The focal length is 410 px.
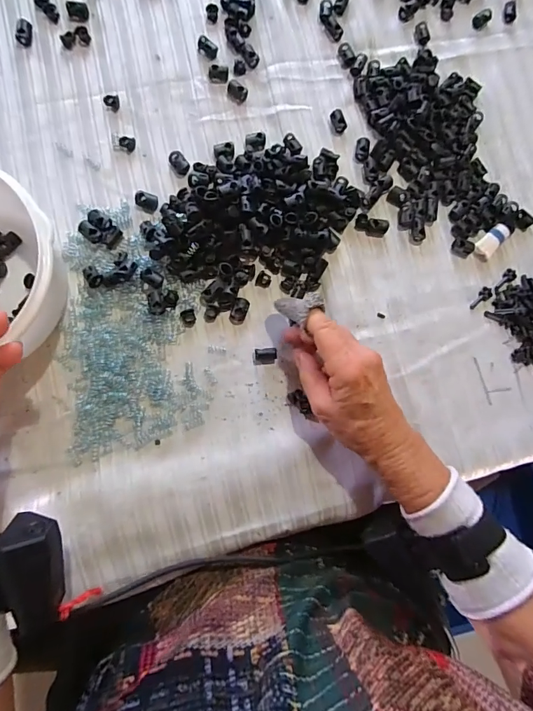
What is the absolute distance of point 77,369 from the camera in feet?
1.16

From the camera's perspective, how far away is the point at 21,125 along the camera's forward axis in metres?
0.38

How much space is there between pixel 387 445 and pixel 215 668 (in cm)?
19.1

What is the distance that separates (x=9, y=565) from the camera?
0.770 feet

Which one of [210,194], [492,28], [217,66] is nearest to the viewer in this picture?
[210,194]

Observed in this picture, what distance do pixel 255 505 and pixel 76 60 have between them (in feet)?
1.47

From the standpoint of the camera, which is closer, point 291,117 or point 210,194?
point 210,194

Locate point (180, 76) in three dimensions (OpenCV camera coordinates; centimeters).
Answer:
(-8.5, -27.6, 40.1)

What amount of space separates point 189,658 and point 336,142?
457 millimetres

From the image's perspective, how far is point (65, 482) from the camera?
1.116ft

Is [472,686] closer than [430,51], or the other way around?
[472,686]

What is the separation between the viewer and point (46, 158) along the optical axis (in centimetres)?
37.6

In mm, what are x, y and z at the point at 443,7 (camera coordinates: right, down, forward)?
(193, -379, 443)

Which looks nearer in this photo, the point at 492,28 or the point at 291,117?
the point at 291,117

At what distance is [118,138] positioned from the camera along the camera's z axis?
380 mm

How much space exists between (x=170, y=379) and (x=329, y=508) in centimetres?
18.0

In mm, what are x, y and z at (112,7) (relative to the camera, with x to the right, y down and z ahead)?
(-152, -345, 402)

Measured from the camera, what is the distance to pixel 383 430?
0.30 m

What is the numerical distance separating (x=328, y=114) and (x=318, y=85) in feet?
0.11

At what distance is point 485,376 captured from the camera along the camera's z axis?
15.17 inches

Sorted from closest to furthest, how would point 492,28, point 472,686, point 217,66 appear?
point 472,686, point 217,66, point 492,28

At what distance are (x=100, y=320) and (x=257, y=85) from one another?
280 millimetres

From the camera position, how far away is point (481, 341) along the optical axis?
1.279ft
